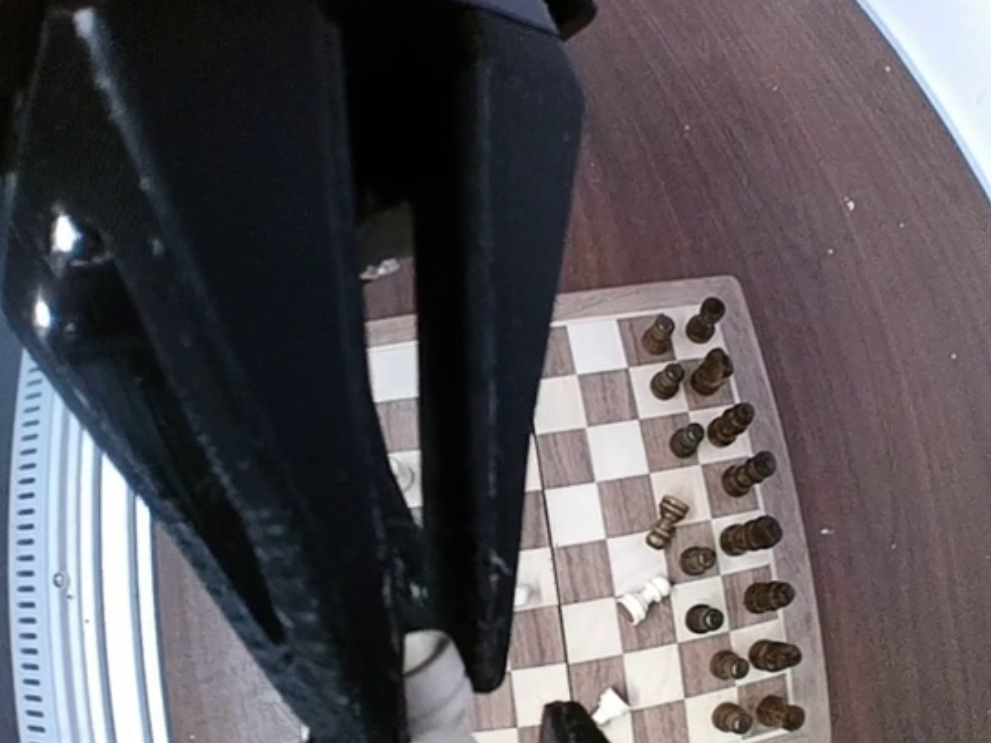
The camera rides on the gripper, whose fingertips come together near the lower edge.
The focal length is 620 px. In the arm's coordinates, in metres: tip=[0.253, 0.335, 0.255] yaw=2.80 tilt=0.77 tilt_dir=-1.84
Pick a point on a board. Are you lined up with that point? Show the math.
Board: at (605, 466)
Spot straight below the gripper: (455, 734)
Offset right in the picture ~ 0.066 m
Offset up in the picture ~ 0.099 m
Picture right, in the arm's axes = (cos(yaw), sin(yaw)) = (cos(2.80), sin(2.80)) = (-0.942, 0.335)
Picture up, in the arm's axes = (-sin(yaw), cos(yaw)) = (-0.335, -0.942)
Move = offset right * picture right + offset up * picture up = 0.066 * (-0.942, 0.335) + 0.099 * (-0.335, -0.942) = (-0.095, -0.071) m
Target = tip + move = (0.253, 0.335) + (-0.095, -0.071) = (0.158, 0.264) m
Distance to move = sqrt((-0.095)**2 + (-0.071)**2) = 0.119 m
Lined up (within 0.02 m)? 0.119 >= 0.02, so no
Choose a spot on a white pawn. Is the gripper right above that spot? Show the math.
White pawn: at (657, 588)
Spot straight below the gripper: (455, 734)
Offset right in the picture ~ 0.087 m
Offset up in the picture ~ 0.032 m
Picture right, in the arm's axes = (cos(yaw), sin(yaw)) = (cos(2.80), sin(2.80)) = (-0.942, 0.335)
Picture up, in the arm's axes = (-sin(yaw), cos(yaw)) = (-0.335, -0.942)
Move = offset right * picture right + offset up * picture up = 0.087 * (-0.942, 0.335) + 0.032 * (-0.335, -0.942) = (-0.093, -0.001) m
Target = tip + move = (0.253, 0.335) + (-0.093, -0.001) = (0.160, 0.334) m
Distance to move = sqrt((-0.093)**2 + (-0.001)**2) = 0.093 m
Lined up (within 0.02 m)? 0.093 >= 0.02, so no
